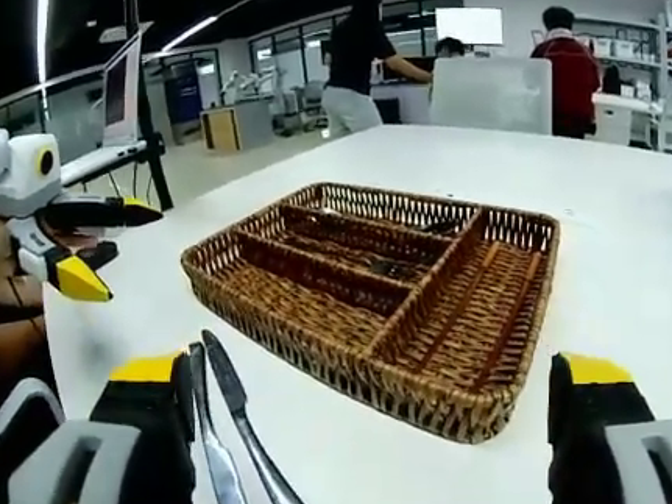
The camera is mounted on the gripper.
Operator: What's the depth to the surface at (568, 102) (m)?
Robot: 1.447 metres
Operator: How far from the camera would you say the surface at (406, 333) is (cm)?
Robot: 24.6 centimetres
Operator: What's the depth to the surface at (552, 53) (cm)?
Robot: 134.0 centimetres
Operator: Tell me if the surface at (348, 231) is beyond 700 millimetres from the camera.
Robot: nope
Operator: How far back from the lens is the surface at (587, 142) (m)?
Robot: 0.721 metres
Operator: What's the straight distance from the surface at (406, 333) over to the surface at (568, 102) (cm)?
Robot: 200.3 centimetres
